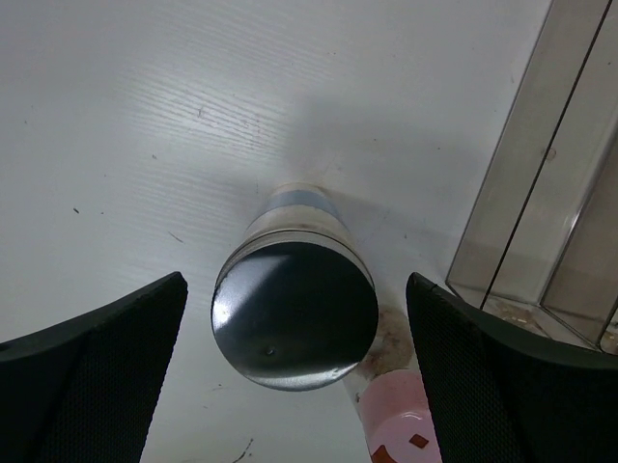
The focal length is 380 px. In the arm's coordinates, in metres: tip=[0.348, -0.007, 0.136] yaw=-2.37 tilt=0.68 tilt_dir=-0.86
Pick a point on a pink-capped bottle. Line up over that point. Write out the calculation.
Pink-capped bottle: at (384, 388)
Spot straight below the gripper: (293, 277)
Offset right in the picture ≈ 0.051 m
Offset up in the picture ≈ -0.078 m
Picture right, in the arm's axes = (cos(yaw), sin(yaw)) = (cos(-2.37), sin(-2.37)) = (-0.717, -0.697)
Picture up, in the arm's axes = (-sin(yaw), cos(yaw)) = (0.697, -0.717)
Move = offset right × picture right + offset up × picture up = 0.051 × (-0.717, -0.697) + (-0.078) × (0.697, -0.717) = (-0.091, 0.020) m
New position = tip + move = (0.348, -0.007) + (-0.091, 0.020) = (0.257, 0.013) m
Distance to move = √((-0.091)² + 0.020²) = 0.093 m
Lined up before the move (within 0.02 m)? 0.093 ≥ 0.02, so no
